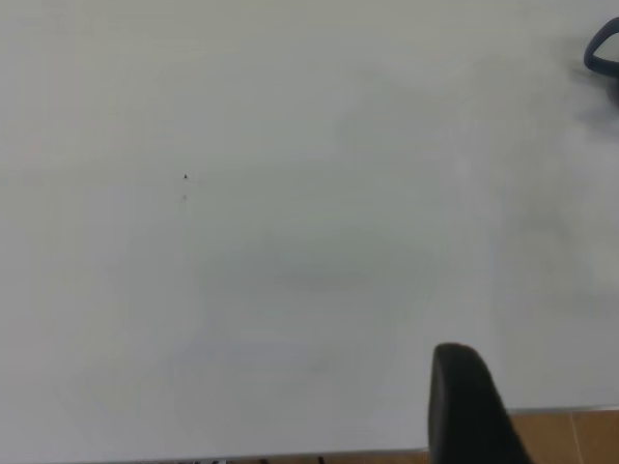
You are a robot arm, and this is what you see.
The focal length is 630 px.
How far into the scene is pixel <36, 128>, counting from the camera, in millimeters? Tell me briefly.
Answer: 587mm, roughly.
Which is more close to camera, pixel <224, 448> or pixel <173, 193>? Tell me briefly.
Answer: Pixel <224, 448>, it seems.
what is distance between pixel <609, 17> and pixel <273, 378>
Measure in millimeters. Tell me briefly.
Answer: Best guess: 476mm.
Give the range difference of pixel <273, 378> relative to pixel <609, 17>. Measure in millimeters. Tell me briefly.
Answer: -148mm, approximately.
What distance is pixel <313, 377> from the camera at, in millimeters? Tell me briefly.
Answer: Roughly 477mm.
